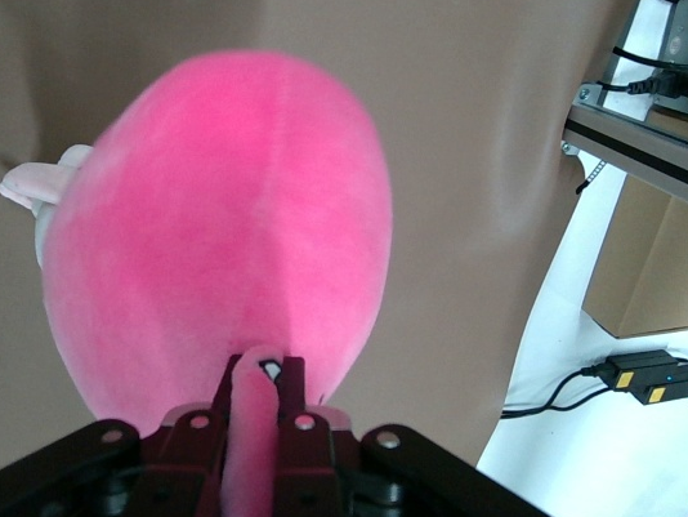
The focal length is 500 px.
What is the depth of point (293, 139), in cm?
19.8
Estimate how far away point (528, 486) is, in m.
0.86
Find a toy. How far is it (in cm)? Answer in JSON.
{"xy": [218, 227], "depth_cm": 18.4}
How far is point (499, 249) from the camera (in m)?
0.61
